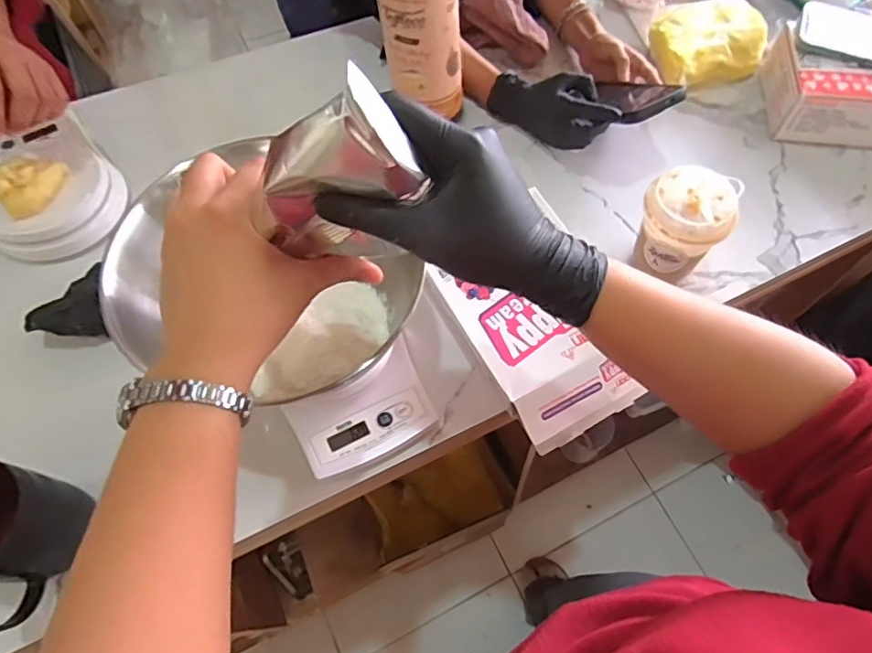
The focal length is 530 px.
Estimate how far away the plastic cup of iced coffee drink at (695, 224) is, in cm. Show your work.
Endpoints: (707, 168), (663, 280)
True span ≈ 12.5 cm
Span in the image = √((707 - 663)² + (280 - 168)²) = 120 px
Distance = focal length × true span / span in the image = 530 × 12.5 / 120 = 55.2 cm
